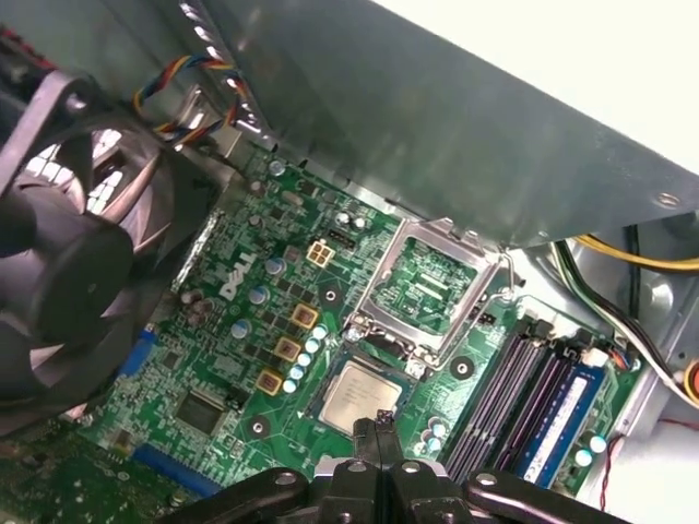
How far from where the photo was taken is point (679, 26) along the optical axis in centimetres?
7.8

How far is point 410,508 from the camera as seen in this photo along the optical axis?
90mm

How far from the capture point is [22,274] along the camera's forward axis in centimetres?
10.3

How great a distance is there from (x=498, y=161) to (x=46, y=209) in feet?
0.393

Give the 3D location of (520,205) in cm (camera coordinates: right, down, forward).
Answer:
(5.5, -2.0, 13.8)

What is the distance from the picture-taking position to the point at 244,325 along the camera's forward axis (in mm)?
211

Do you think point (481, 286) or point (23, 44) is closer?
point (23, 44)

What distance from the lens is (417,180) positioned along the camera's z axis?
0.558 ft

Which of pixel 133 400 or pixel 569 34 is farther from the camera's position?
pixel 133 400

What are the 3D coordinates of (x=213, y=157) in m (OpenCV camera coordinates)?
(-0.061, -0.049, 0.192)

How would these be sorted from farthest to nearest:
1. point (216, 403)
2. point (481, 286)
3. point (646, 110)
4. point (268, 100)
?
point (216, 403) > point (481, 286) > point (268, 100) > point (646, 110)

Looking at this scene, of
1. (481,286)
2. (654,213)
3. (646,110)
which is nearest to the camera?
(646,110)

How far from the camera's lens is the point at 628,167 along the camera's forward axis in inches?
3.43

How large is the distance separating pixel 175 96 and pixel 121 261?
0.078m

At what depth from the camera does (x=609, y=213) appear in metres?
0.110

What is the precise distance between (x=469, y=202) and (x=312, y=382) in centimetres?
11.7

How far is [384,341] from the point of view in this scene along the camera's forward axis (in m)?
0.214

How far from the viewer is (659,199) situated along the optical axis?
3.62 inches

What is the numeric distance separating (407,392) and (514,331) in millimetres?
62

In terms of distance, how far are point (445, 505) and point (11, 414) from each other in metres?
0.126

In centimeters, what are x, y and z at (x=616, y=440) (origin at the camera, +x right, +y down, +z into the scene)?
(13.8, 9.0, 22.1)

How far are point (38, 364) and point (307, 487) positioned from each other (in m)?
0.096

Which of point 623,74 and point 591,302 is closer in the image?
point 623,74
